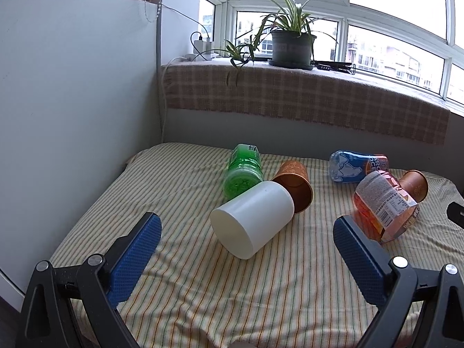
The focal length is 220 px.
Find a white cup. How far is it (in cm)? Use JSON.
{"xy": [249, 220], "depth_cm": 22.5}
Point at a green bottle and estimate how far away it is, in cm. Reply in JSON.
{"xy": [245, 173], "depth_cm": 31.8}
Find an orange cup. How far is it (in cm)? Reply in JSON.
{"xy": [291, 175], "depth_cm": 30.6}
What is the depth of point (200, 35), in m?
0.68
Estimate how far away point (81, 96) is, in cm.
31.0
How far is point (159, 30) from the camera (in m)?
0.50
